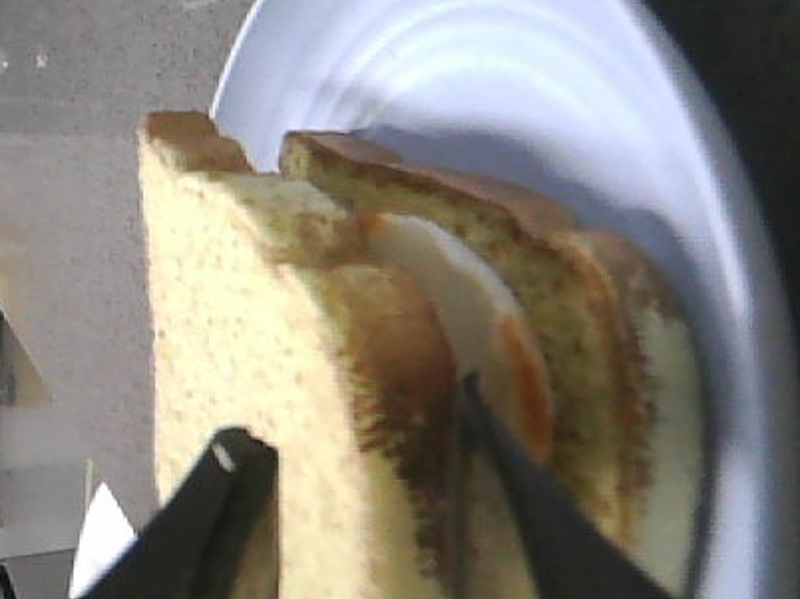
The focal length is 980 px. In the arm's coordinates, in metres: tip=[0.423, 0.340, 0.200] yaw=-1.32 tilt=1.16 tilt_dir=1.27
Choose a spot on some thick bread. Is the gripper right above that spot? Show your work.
Thick bread: pixel (307, 345)
Spot straight below the gripper: (754, 465)
Error right in the image ~ -0.032 m
Error up in the image ~ 0.019 m
Image right, in the arm's axes = (cos(yaw), sin(yaw)) = (cos(-1.32), sin(-1.32)) = (0.248, -0.969)
Image up, in the arm's axes = (-sin(yaw), cos(yaw)) = (0.969, 0.248)
Move = error right * image right + error up * image up = -0.032 * (0.248, -0.969) + 0.019 * (0.969, 0.248) = (0.010, 0.036) m
Target = tip + move = (0.423, 0.340) + (0.010, 0.036) = (0.433, 0.376) m
Length of the move = sqrt(0.010**2 + 0.036**2) = 0.037 m
Lined up (within 0.02 m)? 0.037 >= 0.02, so no
